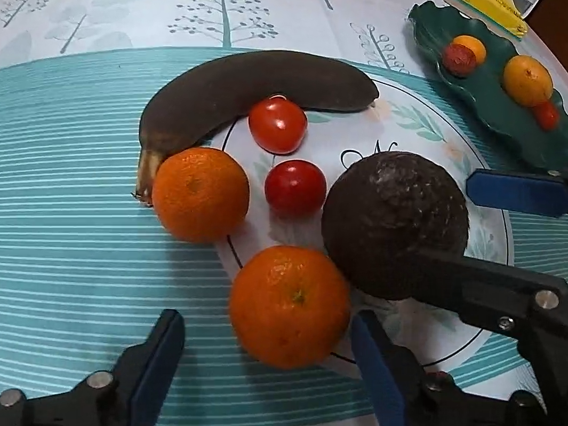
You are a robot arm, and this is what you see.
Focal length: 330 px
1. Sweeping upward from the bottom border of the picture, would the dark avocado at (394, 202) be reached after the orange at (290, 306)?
Yes
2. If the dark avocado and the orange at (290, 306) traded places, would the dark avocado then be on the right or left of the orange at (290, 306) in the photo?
Left
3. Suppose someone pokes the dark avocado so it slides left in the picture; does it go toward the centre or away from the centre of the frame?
Toward the centre
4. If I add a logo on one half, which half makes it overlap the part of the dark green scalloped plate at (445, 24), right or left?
Right
